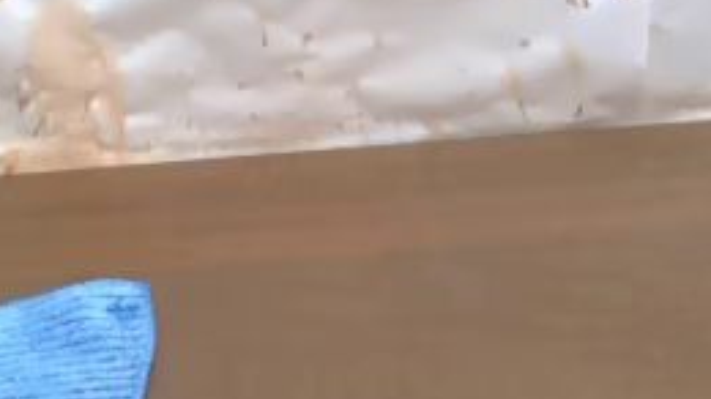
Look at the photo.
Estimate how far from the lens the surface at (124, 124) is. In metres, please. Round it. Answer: 0.60 m
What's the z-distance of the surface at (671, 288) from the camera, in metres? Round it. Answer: 0.46 m
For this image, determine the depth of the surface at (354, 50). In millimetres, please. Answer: 603 mm
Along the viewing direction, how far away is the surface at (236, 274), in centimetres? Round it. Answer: 47 cm
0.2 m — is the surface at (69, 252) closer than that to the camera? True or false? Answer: false
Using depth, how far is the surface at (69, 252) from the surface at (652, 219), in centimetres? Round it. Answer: 33 cm
